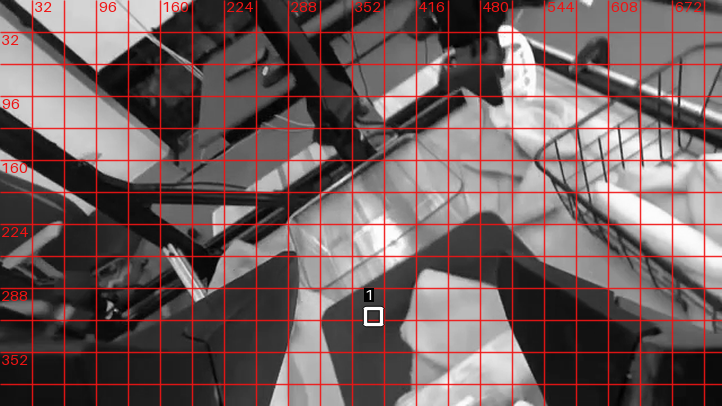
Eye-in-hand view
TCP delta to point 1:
Left by 0 centimeters, down by 26 centimeters, forward by 32 centimeters
